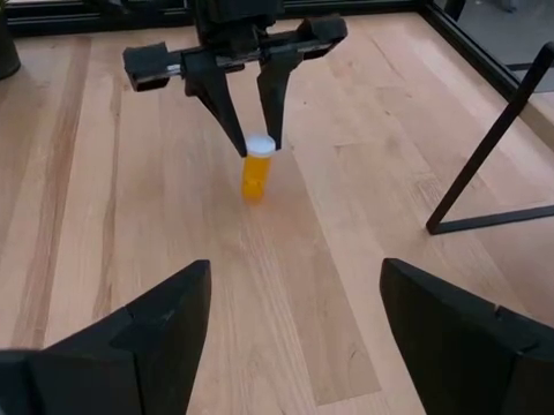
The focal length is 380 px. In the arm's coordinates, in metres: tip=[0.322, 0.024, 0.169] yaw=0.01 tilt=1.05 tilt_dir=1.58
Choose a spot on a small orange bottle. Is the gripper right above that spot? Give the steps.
Small orange bottle: pixel (256, 173)
Going straight down, the gripper lands at: (275, 411)
Offset right in the image ≈ -0.013 m
Offset up in the image ≈ 0.182 m
Image right, in the arm's axes = (cos(yaw), sin(yaw)) = (cos(0.01), sin(0.01)) = (1.000, 0.010)
Image up, in the arm's axes = (-sin(yaw), cos(yaw)) = (-0.010, 1.000)
Move = offset right * image right + offset up * image up = -0.013 * (1.000, 0.010) + 0.182 * (-0.010, 1.000) = (-0.015, 0.182) m
Goal = tip + move = (0.322, 0.024) + (-0.015, 0.182) = (0.307, 0.206) m
Length of the move = sqrt((-0.015)^2 + 0.182^2) = 0.183 m
Lined up (within 0.02 m)? 0.183 >= 0.02, so no
